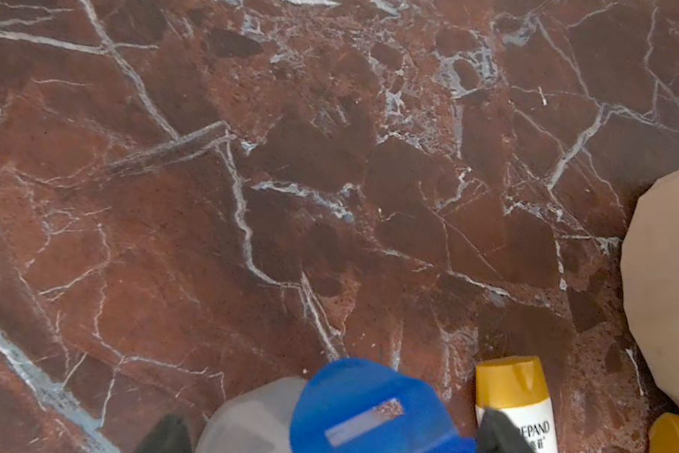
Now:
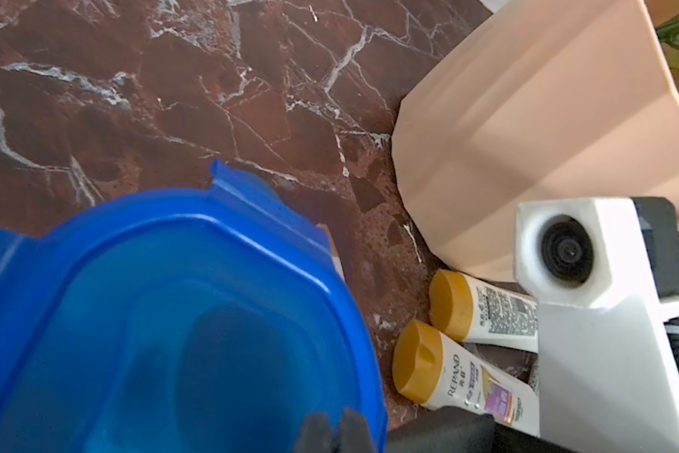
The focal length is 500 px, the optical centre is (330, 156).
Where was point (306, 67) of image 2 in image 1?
[529, 162]
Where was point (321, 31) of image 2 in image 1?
[550, 117]
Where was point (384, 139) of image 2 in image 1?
[612, 244]
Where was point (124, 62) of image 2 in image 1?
[351, 172]
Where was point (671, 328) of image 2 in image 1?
out of view
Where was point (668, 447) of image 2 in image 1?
out of view
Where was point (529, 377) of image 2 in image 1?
out of view
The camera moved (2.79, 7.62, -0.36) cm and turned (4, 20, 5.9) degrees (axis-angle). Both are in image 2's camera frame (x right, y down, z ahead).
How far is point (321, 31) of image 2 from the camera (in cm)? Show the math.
In image 1: (550, 117)
Lens distortion: small, but non-square pixels can throw off triangulation
Estimated depth ≈ 36.4 cm
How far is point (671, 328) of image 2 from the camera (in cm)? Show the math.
In image 1: out of view, so can't triangulate
Estimated depth ≈ 16.9 cm
